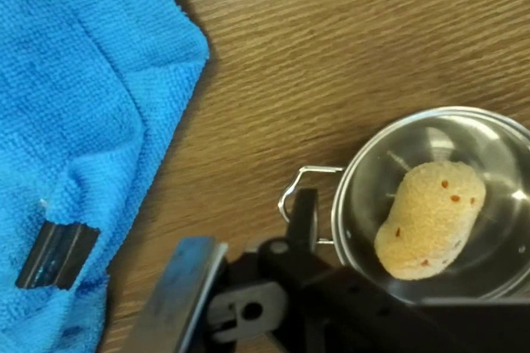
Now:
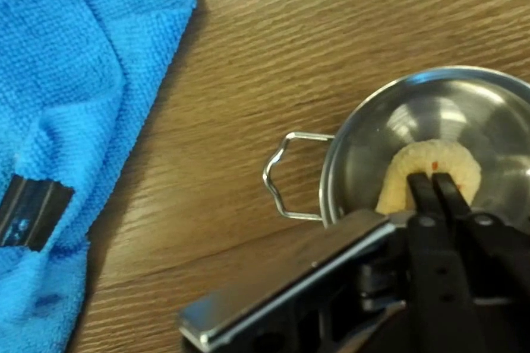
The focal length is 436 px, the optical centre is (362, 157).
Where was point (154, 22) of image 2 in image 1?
[172, 74]
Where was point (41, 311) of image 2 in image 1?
[62, 343]
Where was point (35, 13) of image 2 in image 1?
[59, 69]
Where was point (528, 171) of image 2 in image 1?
[513, 195]
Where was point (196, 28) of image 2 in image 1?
[208, 75]
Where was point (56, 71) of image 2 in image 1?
[79, 122]
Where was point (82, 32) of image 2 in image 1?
[102, 84]
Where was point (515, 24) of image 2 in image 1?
[496, 64]
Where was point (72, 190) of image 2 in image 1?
[98, 231]
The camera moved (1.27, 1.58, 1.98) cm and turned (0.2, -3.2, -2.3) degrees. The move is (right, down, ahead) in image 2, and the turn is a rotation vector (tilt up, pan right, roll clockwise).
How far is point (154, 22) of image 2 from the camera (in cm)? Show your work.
Same point in image 1: (172, 74)
Lens distortion: small
With the camera's turn undone = (172, 74) rotated by (-0.2, 3.2, 2.3) degrees = (204, 70)
Disparity in x = 204 − 154 = 50 px
Pixels from centre = 204 − 362 = -158 px
Depth = (focal length × move right − pixels from centre × move ahead) / disparity = (436 × 1.27 − (-158) × 1.98) / 50 = (553.72 − (-312.84)) / 50 = 866.56 / 50 = 17.3 cm
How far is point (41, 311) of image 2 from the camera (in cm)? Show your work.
Same point in image 1: (62, 343)
Lens distortion: small
With the camera's turn undone = (62, 343) rotated by (-0.2, 3.2, 2.3) degrees = (89, 327)
Disparity in x = 89 − 41 = 48 px
Pixels from centre = 89 − 362 = -273 px
Depth = (focal length × move right − pixels from centre × move ahead) / disparity = (436 × 1.27 − (-273) × 1.98) / 48 = (553.72 − (-540.54)) / 48 = 1094.26 / 48 = 22.8 cm
